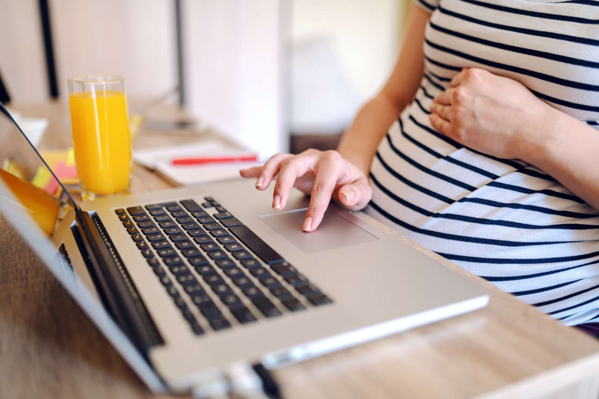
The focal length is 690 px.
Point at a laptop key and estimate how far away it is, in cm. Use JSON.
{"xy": [256, 244], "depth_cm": 67.5}
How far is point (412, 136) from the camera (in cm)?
91.0
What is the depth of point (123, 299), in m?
0.577
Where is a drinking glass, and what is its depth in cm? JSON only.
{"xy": [100, 134], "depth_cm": 86.5}
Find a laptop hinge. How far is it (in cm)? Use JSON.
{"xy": [116, 284], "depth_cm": 60.0}
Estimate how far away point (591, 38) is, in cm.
77.4
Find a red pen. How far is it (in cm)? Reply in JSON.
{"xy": [218, 160], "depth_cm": 105.6}
